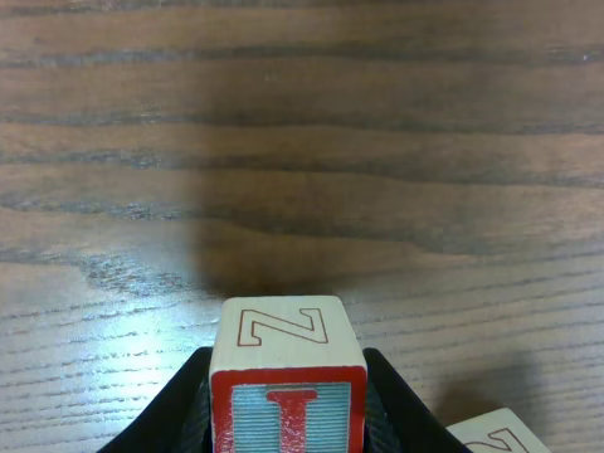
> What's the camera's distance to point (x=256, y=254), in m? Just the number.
0.113
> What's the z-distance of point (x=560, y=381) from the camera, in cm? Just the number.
13.0
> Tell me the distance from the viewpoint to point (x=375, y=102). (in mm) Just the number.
108
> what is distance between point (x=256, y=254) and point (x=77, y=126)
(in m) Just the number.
0.057
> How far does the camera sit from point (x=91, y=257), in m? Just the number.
0.108
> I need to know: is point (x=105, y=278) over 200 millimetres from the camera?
Nope
